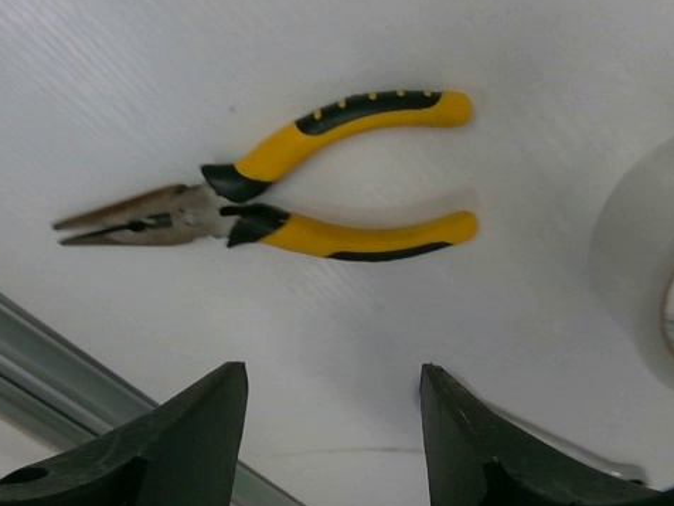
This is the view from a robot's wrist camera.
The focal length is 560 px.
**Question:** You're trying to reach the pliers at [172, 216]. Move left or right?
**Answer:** Left.

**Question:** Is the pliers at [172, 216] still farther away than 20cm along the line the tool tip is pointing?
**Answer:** No.

